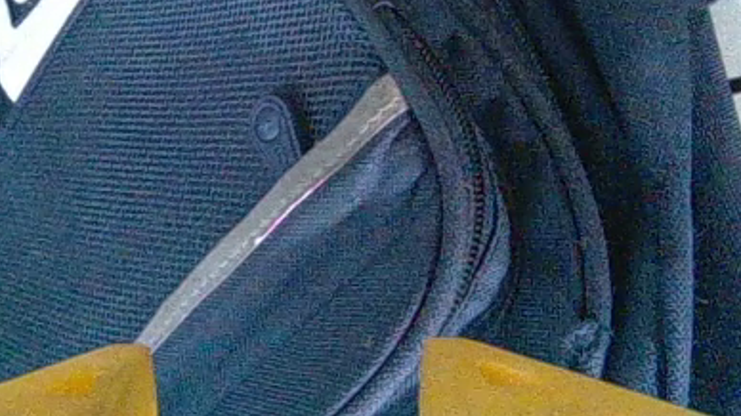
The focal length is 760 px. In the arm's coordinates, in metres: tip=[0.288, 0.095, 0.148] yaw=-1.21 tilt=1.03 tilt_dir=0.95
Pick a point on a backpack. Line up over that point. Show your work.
Backpack: pixel (230, 77)
Where the gripper would land: (495, 372)
Error right in the picture ≈ -0.064 m
Error up in the picture ≈ 0.071 m
Picture right, in the arm's axes = (cos(yaw), sin(yaw)) = (cos(-1.21), sin(-1.21)) = (0.353, -0.936)
Picture up, in the arm's axes = (-sin(yaw), cos(yaw)) = (0.936, 0.353)
Move = error right × picture right + error up × picture up = -0.064 × (0.353, -0.936) + 0.071 × (0.936, 0.353) = (0.044, 0.085) m
Target = tip + move = (0.288, 0.095) + (0.044, 0.085) = (0.332, 0.180) m
Distance to move = √(0.044² + 0.085²) = 0.096 m
Lined up before moving (within 0.02 m)? 0.096 ≥ 0.02, so no
